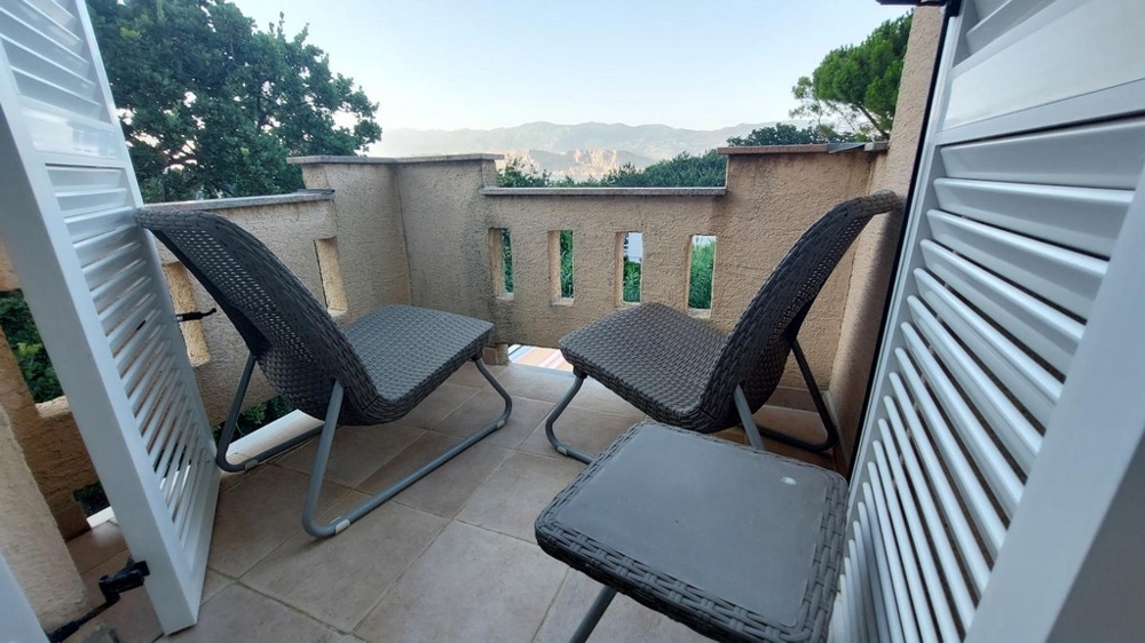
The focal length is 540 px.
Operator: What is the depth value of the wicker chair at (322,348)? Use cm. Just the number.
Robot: 116.8
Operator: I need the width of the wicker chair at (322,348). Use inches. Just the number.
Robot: 19.7
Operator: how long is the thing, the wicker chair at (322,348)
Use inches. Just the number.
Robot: 36.6
